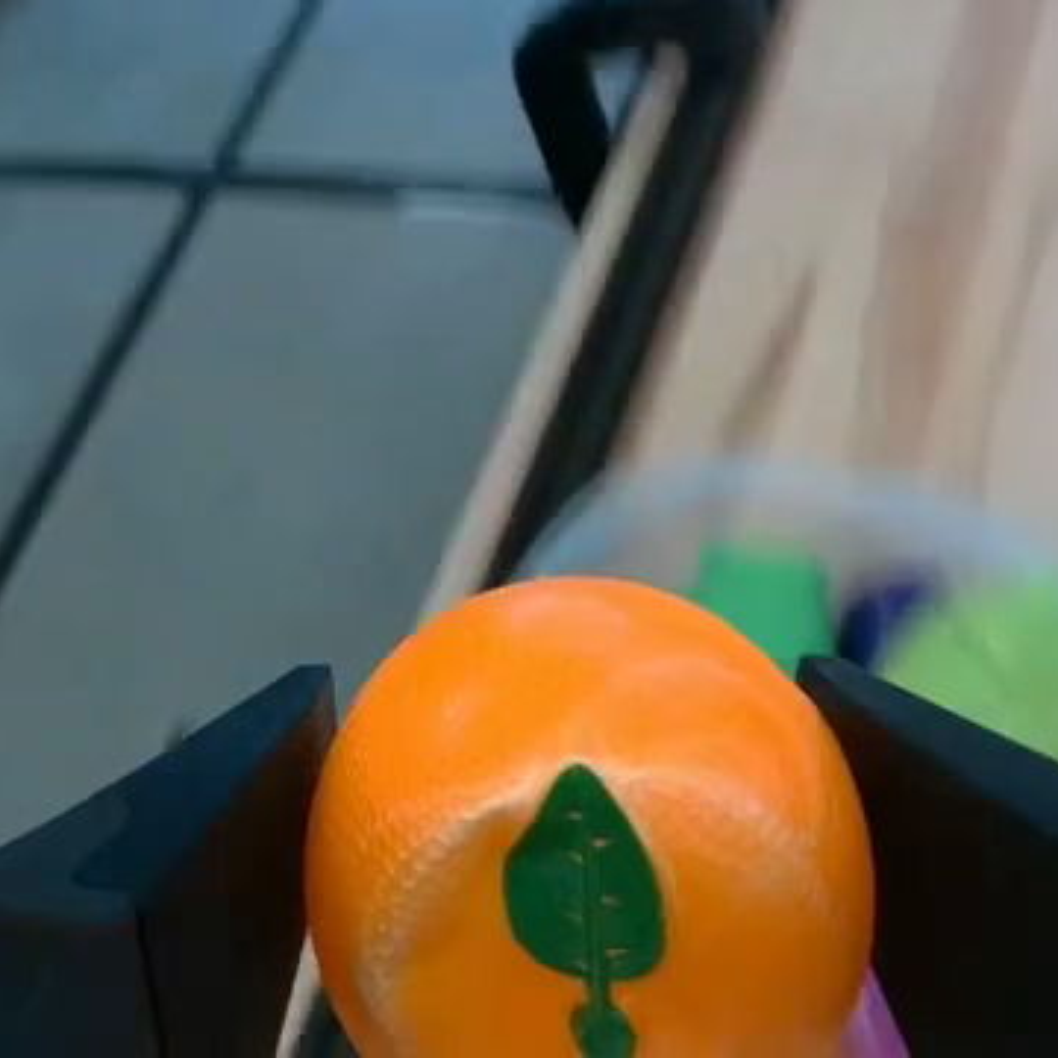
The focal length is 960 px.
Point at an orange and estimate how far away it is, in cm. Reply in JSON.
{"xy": [589, 853], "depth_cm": 7.3}
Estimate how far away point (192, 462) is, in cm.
158.3
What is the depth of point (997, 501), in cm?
27.4
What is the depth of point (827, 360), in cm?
31.3
